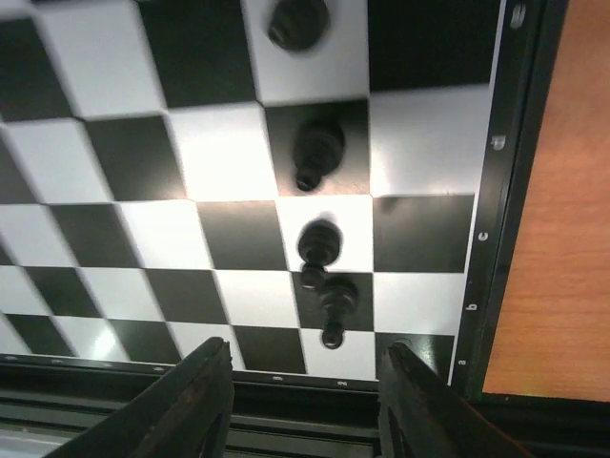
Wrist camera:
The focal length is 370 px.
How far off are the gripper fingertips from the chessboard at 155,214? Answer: approximately 8.3 cm
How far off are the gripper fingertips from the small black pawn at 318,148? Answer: approximately 5.8 cm
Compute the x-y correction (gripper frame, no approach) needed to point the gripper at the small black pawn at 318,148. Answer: right 0.2 cm, up 4.6 cm
